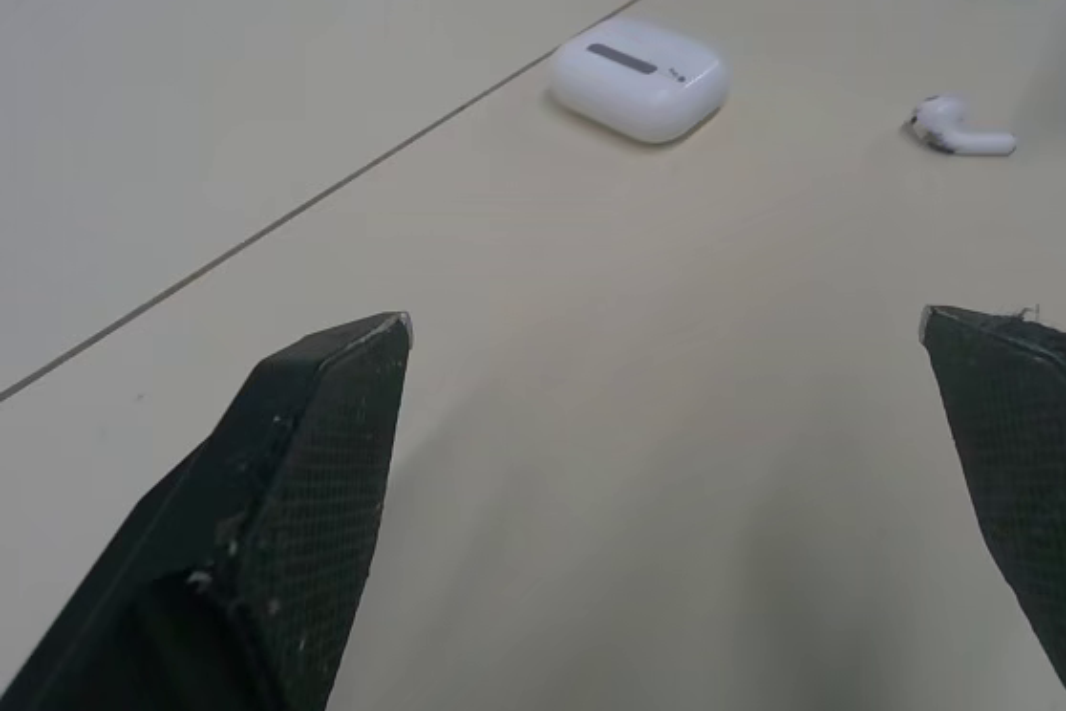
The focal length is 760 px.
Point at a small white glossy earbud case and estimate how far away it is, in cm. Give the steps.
Position in the image: (631, 73)
Edges: (558, 49), (715, 108)
Size in pixels = √((715 − 558)² + (108 − 49)²) = 168 px
Real size ≈ 5.1 cm
Distance = focal length × real size / size in pixels = 760 × 5.1 / 168 = 23.1 cm
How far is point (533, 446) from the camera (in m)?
0.148
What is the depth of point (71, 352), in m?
0.175
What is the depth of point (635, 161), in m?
0.226
